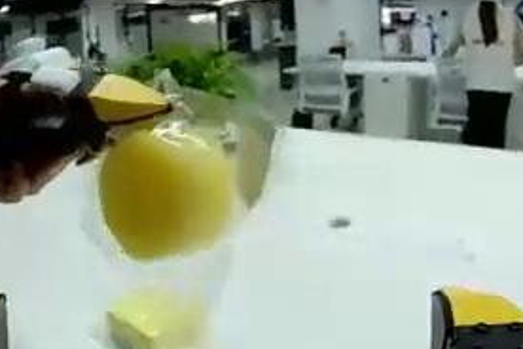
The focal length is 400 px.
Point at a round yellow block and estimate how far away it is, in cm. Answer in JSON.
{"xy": [165, 177], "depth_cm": 20.9}
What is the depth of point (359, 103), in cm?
337.2
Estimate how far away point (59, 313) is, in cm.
44.2
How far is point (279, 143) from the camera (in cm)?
117.1
